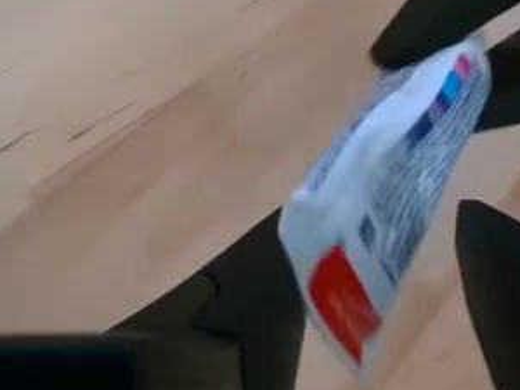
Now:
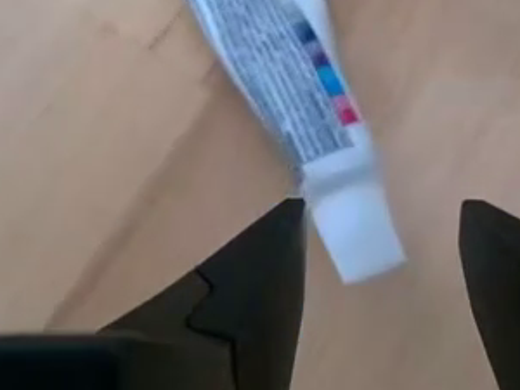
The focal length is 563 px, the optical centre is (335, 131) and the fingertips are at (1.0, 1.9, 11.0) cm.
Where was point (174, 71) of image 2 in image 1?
[12, 175]
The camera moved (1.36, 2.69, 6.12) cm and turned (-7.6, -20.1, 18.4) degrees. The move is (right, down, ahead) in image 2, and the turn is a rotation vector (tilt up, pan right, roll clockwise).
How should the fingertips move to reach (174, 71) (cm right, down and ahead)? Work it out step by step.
In image 1: (12, 175)
Lens distortion: small
Corrected for the turn = (12, 175) rotated by (7.6, 20.1, -18.4) degrees = (252, 158)
Disparity in y = 158 - 71 = 87 px
Pixels from centre = 158 - 131 = 27 px
Depth = (focal length * move down - pixels from centre * move ahead) / disparity = (563 * 2.69 - 27 * 6.12) / 87 = (1514.47 - 165.24) / 87 = 1349.23 / 87 = 15.5 cm
Right of the camera = (x - centre x) * depth / focal length = (174 - 335) * 15.5 / 563 = -4.4 cm
Down from the camera = (y - centre y) * depth / focal length = (71 - 131) * 15.5 / 563 = -1.7 cm
From the fingertips = (right, down, depth) - fingertips = (-4.4, -1.7, 15.5) - (1.0, 1.9, 11.0) = (-5.4, -3.6, 4.5) cm
Between the fingers? no
